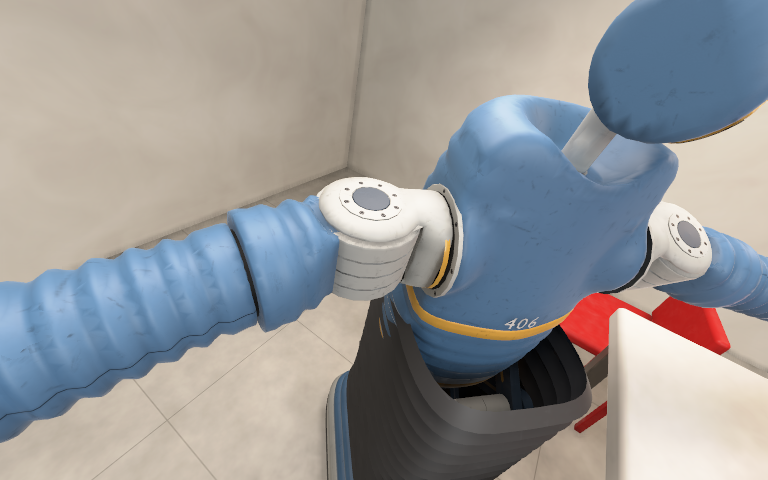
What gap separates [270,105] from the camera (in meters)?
1.98

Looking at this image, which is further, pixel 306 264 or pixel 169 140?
pixel 169 140

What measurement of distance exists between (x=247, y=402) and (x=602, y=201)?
133.2cm

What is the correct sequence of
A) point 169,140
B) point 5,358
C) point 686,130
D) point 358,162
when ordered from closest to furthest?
point 5,358, point 686,130, point 169,140, point 358,162

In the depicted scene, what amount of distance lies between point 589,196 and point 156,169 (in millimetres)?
1937

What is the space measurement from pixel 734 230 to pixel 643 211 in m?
2.02

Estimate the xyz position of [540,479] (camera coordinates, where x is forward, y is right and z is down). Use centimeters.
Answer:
(115.4, 60.1, 92.0)

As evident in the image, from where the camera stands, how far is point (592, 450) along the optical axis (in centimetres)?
127.6

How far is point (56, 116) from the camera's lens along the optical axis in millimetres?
1202

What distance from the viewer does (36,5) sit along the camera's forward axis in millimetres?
1039

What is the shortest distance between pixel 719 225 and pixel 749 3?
2.22 m

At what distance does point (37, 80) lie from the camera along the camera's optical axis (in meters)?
1.12

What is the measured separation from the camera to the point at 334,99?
2.44 metres

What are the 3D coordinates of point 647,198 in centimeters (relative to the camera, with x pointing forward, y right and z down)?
(37.2, 32.6, -5.1)

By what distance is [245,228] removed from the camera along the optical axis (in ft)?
0.90

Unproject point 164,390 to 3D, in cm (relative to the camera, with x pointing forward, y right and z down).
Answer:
(115.7, -84.5, 57.9)

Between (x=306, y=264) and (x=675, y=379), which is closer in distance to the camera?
(x=306, y=264)

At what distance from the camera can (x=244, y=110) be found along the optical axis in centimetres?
184.6

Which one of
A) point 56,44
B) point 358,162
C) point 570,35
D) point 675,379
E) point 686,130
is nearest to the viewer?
point 686,130

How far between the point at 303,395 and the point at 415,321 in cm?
97.7

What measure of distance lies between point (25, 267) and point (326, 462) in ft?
5.16

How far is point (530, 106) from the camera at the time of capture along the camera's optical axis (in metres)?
0.38

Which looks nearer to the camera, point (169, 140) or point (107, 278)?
point (107, 278)
